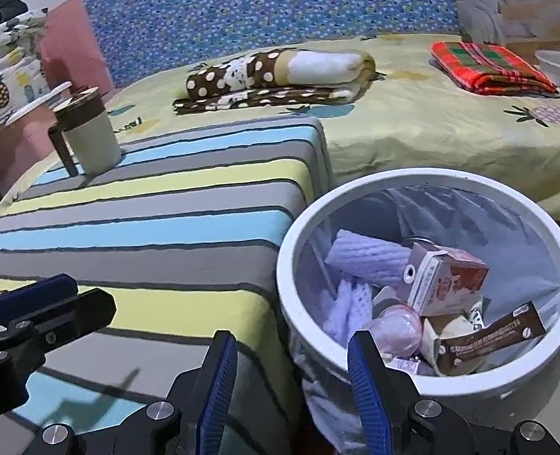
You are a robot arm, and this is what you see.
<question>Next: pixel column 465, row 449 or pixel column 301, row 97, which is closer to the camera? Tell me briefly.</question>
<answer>That's pixel column 465, row 449.</answer>
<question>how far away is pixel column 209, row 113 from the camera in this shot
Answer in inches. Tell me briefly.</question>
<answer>35.3 inches.</answer>
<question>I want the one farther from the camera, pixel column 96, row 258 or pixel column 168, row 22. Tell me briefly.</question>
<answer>Pixel column 168, row 22 is the farther one.</answer>
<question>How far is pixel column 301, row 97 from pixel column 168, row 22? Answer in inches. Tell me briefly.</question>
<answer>About 40.2 inches apart.</answer>
